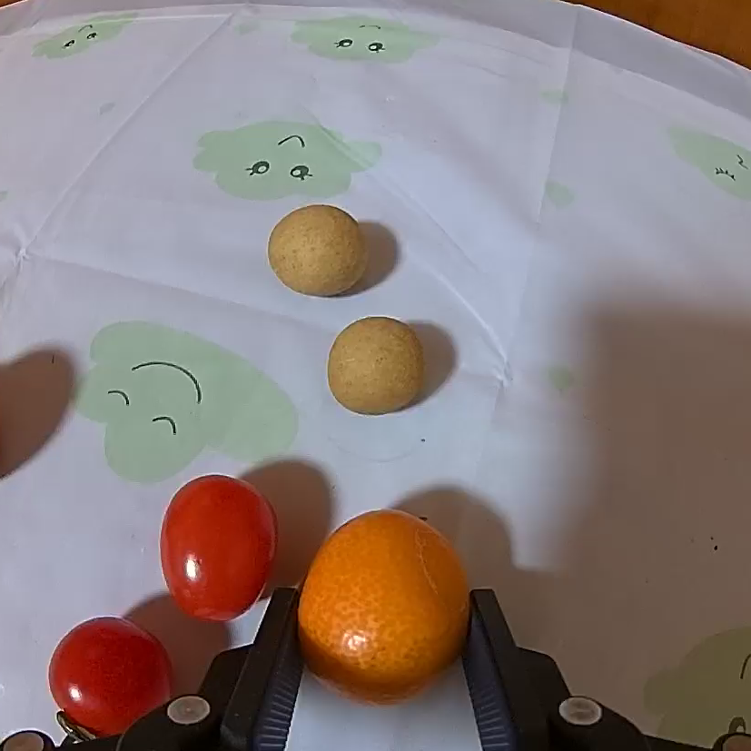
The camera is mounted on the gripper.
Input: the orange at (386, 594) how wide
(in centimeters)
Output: Maybe 3.4 centimeters.
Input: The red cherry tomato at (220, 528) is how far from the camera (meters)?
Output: Looks like 0.108 meters.
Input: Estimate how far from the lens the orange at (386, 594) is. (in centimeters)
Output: It's roughly 10.0 centimeters from the lens.
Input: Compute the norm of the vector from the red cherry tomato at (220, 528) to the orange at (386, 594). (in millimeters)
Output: About 36 millimeters, straight-line.
